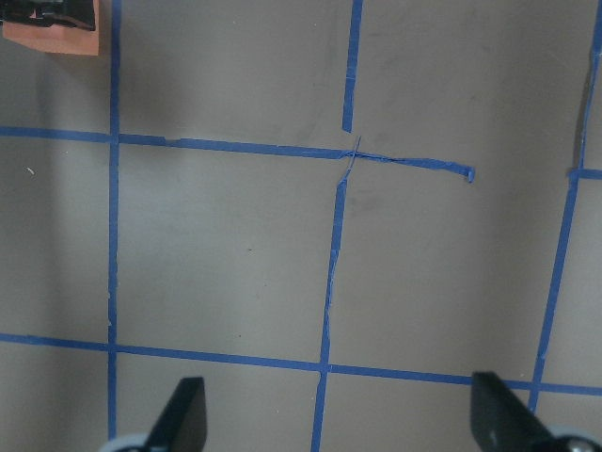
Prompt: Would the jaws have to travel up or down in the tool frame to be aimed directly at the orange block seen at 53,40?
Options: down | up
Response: up

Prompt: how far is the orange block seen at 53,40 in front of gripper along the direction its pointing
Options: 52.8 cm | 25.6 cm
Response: 25.6 cm

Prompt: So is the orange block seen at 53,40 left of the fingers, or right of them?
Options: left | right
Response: left

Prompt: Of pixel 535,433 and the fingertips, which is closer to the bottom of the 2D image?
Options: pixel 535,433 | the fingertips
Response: pixel 535,433

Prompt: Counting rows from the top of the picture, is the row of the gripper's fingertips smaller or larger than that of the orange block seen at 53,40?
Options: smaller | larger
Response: larger

